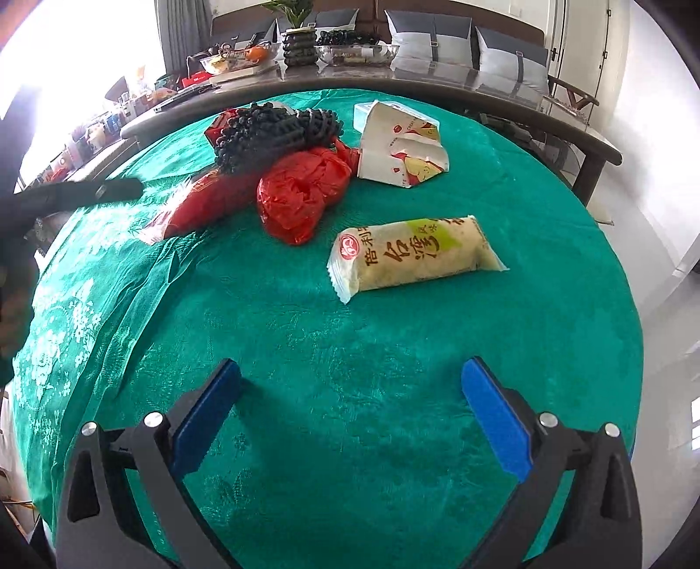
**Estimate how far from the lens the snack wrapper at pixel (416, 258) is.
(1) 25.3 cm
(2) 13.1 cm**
(2)

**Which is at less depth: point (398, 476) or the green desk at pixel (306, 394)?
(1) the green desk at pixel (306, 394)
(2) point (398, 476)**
(2)

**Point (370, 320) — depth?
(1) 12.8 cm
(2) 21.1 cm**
(1)

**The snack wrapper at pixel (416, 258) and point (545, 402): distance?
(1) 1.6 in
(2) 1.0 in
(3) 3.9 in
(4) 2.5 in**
(3)

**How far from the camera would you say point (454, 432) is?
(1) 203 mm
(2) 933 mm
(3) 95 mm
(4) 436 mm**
(3)

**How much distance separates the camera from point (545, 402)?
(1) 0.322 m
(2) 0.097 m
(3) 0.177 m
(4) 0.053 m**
(2)

